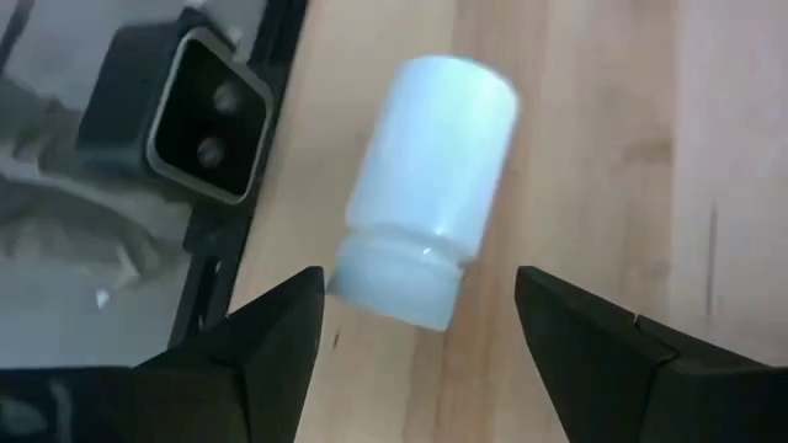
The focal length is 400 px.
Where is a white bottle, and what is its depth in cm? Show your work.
Position in the image: (420, 203)
Endpoints: (386, 314), (466, 59)
Span in pixels = sqrt((466 - 386)^2 + (314 - 59)^2) = 267 px
True span ≈ 6.5 cm
Depth = focal length * true span / span in pixels = 400 * 6.5 / 267 = 9.7 cm
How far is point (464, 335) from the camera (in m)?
0.127
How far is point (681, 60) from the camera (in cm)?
13.3
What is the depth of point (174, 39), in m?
0.108
